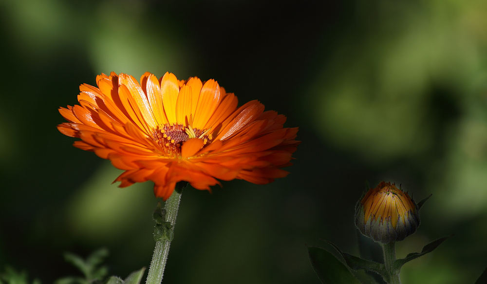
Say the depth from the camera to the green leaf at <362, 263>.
5.7 inches
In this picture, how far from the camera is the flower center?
6.7 inches
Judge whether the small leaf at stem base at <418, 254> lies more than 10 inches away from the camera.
no
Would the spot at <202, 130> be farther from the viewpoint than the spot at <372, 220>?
yes
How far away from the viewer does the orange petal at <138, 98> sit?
6.4 inches
